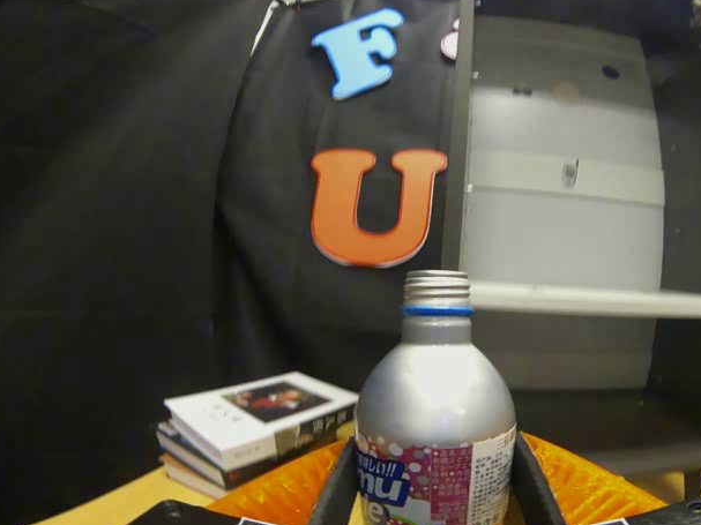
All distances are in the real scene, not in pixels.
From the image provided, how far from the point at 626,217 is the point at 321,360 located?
0.67 meters

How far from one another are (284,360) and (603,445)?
2.240 ft

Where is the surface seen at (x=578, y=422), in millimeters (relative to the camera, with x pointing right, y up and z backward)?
(269, -230, -352)

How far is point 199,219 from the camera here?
2.670 feet

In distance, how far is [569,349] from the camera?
46.9cm

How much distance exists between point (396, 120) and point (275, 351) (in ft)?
2.18

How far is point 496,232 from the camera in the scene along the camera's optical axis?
0.53 metres

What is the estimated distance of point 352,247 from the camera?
30.05 inches

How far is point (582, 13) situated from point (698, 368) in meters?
0.73

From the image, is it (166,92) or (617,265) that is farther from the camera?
(166,92)

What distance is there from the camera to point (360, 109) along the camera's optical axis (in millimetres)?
836

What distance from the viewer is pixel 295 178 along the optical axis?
0.83 m

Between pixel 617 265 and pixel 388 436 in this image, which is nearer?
pixel 388 436

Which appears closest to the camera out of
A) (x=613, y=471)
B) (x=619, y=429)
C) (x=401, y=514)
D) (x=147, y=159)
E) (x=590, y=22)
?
(x=401, y=514)

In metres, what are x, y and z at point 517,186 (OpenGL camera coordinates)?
(0.252, 0.138, -0.517)

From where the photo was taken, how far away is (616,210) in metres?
0.47

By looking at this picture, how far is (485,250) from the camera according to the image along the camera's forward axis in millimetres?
536

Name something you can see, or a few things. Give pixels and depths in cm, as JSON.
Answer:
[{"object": "cabinet", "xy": [599, 204], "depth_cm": 47.7}, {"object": "aluminium bottle", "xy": [435, 459], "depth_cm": 9.6}]
